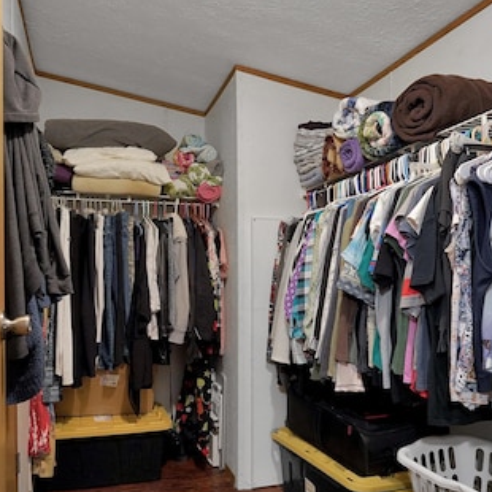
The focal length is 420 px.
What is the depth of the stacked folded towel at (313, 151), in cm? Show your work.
Edge pixels: (315, 121), (305, 190)
Real size ≈ 37.4 cm
Size in pixels = √((315 - 305)² + (190 - 121)²) = 70 px
Depth = focal length × real size / size in pixels = 420 × 37.4 / 70 = 224.4 cm
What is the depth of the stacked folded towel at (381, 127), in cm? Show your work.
Edge pixels: (379, 102), (379, 159)
Real size ≈ 23.4 cm
Size in pixels = 159 - 102 = 57 px
Depth = focal length × real size / size in pixels = 420 × 23.4 / 57 = 172.4 cm
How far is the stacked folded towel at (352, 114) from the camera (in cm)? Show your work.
Edge pixels: (364, 97), (336, 136)
Real size ≈ 21.7 cm
Size in pixels = √((364 - 336)² + (136 - 97)²) = 48 px
Depth = focal length × real size / size in pixels = 420 × 21.7 / 48 = 189.9 cm
